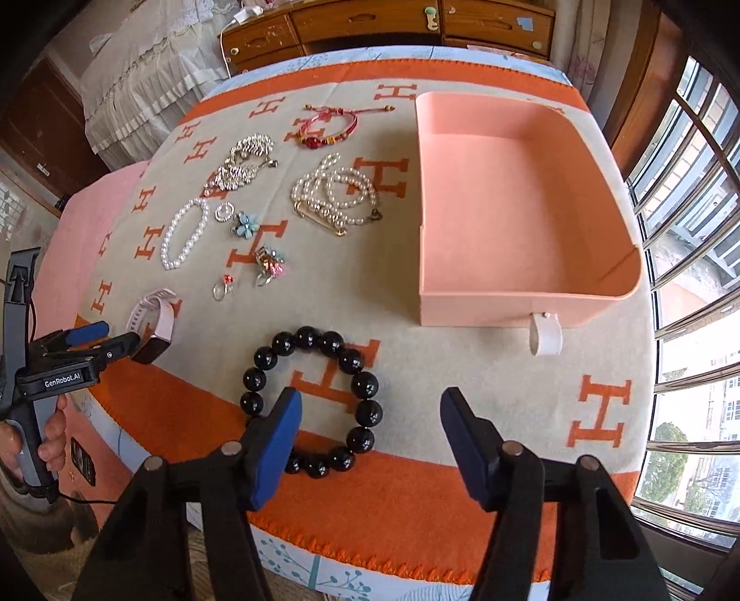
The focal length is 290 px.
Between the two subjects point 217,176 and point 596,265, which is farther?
point 217,176

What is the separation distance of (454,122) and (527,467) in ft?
0.798

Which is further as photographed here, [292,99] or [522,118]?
[292,99]

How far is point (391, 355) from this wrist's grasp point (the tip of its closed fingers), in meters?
0.036

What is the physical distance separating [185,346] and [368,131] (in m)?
0.246

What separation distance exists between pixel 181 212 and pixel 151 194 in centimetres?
12.6

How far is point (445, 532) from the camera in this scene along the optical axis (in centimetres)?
12.4

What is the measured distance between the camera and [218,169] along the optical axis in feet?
0.789

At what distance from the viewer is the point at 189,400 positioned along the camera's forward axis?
175 mm

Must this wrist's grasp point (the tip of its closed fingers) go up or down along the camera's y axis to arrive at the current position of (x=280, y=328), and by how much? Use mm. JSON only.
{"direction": "up", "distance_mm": 30}

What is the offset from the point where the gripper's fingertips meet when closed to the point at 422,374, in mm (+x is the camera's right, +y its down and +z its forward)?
(27, -6, 25)

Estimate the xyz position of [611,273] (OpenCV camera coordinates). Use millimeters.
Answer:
(151, -28, 128)

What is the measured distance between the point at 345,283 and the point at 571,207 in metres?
0.178

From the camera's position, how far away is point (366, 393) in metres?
0.147

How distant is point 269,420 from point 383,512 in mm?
97

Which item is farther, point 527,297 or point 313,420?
point 313,420

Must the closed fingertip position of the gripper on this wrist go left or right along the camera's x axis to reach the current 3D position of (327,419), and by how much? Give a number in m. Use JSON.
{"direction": "left", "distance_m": 0.027}

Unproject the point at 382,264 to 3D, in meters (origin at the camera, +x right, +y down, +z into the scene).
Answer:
(0.007, -0.035, 0.178)

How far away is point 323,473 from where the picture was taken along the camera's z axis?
0.139 meters

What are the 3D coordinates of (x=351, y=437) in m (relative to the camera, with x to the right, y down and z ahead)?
(-0.010, 0.063, 0.140)

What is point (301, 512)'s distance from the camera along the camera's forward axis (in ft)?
0.460

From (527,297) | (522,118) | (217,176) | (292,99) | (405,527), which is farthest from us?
(292,99)

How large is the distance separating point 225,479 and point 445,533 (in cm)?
13.0

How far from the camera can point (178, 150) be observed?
300mm

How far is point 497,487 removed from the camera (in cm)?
6.2

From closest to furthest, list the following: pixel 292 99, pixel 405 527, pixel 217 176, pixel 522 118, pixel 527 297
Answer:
pixel 527 297, pixel 405 527, pixel 522 118, pixel 217 176, pixel 292 99

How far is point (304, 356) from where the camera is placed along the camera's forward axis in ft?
0.556
